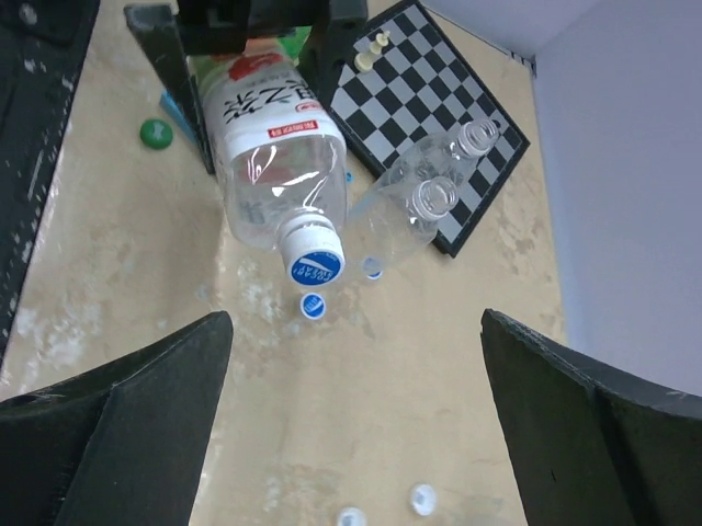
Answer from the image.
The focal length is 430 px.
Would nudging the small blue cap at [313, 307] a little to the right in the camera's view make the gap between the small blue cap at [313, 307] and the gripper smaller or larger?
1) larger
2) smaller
2)
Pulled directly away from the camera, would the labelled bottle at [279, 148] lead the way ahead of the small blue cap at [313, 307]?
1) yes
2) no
2)
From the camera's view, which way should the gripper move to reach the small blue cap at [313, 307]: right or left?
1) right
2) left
2)
